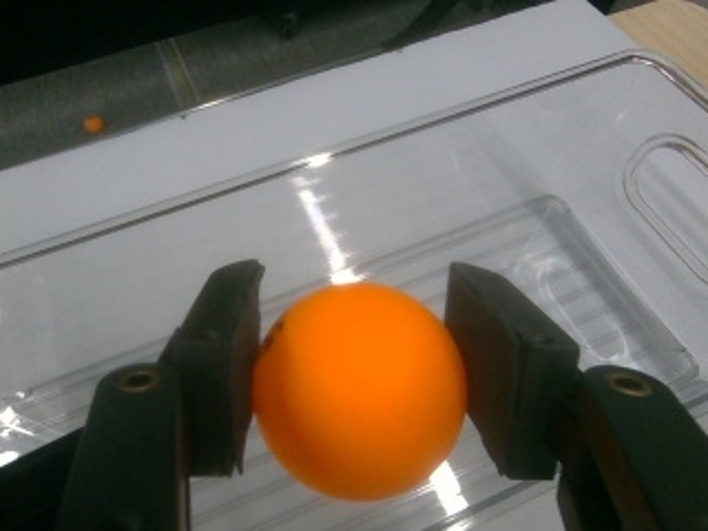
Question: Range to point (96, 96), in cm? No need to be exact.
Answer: 112 centimetres.

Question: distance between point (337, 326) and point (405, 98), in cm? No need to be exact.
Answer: 20 centimetres.

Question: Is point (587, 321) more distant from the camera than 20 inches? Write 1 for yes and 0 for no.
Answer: 0

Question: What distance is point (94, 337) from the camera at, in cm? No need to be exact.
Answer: 18 centimetres.

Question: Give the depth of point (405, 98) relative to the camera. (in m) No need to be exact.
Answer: 0.26 metres.

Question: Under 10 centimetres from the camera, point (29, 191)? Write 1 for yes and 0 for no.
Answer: 0

